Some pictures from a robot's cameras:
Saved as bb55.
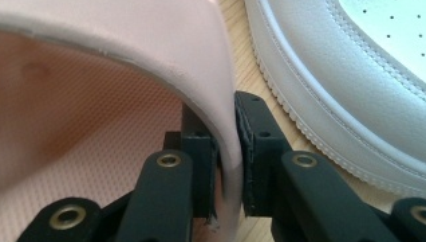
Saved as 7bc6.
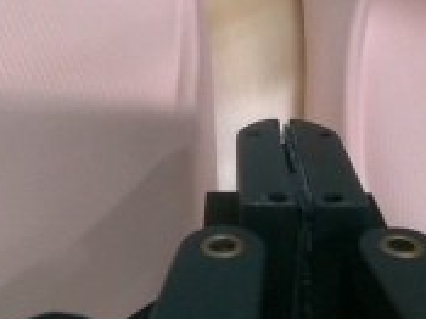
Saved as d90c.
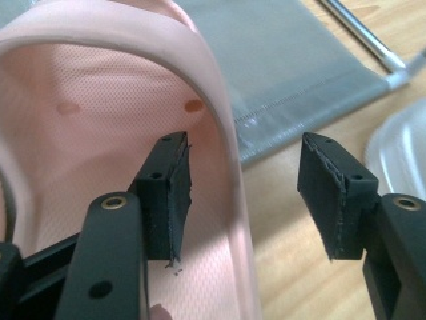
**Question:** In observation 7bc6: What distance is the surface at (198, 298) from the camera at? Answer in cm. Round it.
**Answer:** Depth: 6 cm.

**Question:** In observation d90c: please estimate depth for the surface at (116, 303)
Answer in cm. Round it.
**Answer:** 5 cm from the camera.

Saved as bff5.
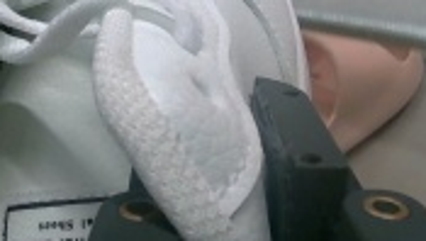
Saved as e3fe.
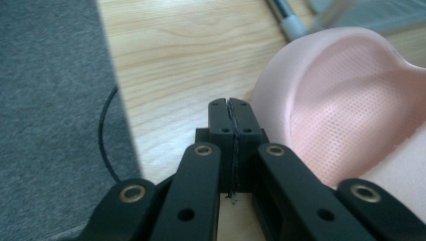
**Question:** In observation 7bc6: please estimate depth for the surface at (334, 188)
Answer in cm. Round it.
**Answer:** It's roughly 8 cm from the lens.

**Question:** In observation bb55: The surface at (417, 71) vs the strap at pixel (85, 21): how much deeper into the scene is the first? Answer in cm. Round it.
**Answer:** It's 3 cm deeper.

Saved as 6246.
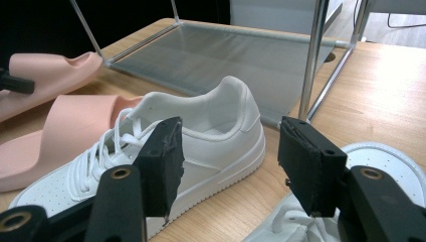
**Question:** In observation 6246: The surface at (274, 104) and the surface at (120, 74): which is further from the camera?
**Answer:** The surface at (120, 74) is further.

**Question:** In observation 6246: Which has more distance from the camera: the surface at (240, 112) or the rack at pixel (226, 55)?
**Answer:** The rack at pixel (226, 55) is further.

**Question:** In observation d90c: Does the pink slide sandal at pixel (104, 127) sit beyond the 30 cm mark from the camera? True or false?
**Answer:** false

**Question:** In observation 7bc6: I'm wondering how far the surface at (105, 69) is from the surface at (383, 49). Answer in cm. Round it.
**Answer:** Around 9 cm.

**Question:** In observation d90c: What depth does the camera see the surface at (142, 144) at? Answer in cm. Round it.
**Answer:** 16 cm, roughly.

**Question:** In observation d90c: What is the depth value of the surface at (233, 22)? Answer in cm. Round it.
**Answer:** Somewhere near 23 cm.

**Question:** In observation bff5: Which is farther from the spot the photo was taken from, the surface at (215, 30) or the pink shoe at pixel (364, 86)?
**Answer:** The pink shoe at pixel (364, 86) is the more distant one.

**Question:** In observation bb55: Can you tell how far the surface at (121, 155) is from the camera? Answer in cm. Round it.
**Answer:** Roughly 12 cm from the viewpoint.

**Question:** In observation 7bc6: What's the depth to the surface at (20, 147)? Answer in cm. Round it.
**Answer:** 17 cm or so.

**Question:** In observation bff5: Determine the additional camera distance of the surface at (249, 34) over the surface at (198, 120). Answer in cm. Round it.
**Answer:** Around 5 cm, I think.

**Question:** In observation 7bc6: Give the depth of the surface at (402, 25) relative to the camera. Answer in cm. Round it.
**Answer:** Depth: 18 cm.

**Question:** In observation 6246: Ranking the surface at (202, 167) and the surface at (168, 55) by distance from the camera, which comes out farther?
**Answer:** The surface at (168, 55) is further away.

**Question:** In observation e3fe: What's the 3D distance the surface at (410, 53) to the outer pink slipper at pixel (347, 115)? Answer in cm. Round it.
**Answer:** About 9 cm, straight-line.

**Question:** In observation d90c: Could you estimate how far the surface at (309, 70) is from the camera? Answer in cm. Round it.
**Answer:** The surface at (309, 70) sits about 22 cm away.

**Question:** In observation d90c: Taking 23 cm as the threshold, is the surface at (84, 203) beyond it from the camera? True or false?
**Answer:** false

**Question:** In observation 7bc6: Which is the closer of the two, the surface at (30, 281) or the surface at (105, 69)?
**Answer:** The surface at (30, 281), by the look of it.

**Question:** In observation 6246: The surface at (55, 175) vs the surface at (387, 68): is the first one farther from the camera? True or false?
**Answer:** false

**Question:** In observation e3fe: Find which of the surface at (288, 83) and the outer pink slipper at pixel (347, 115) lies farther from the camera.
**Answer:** The outer pink slipper at pixel (347, 115), I'd say.

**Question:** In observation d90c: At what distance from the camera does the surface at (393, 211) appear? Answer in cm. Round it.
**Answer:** That's 7 cm.

